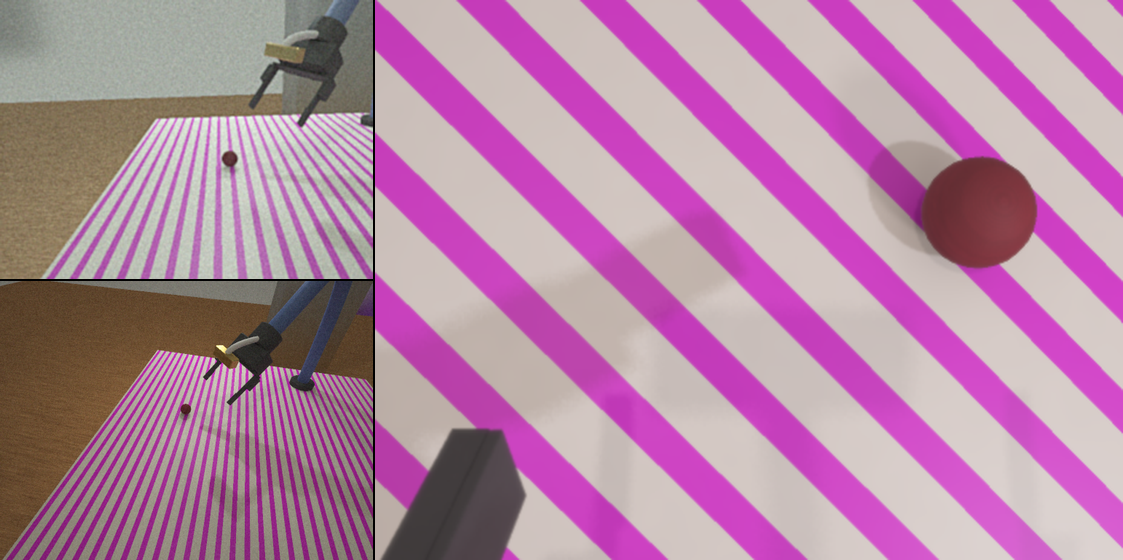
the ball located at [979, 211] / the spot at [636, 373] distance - 11.0cm
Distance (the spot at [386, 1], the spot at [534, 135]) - 5.8cm
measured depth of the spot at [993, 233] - 18.8cm
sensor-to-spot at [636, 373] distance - 20.5cm
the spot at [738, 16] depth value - 22.0cm
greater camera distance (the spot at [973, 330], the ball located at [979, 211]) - the spot at [973, 330]
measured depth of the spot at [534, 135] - 21.0cm
